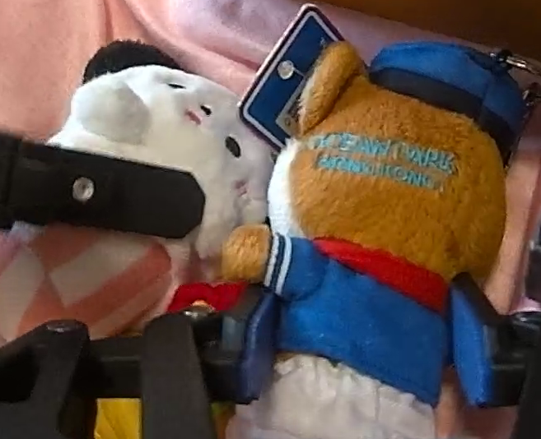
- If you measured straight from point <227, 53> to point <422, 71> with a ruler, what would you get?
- 4.3 inches
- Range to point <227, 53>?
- 9.0 inches
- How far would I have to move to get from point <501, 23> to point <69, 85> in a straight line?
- 7.2 inches
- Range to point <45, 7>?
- 10.2 inches
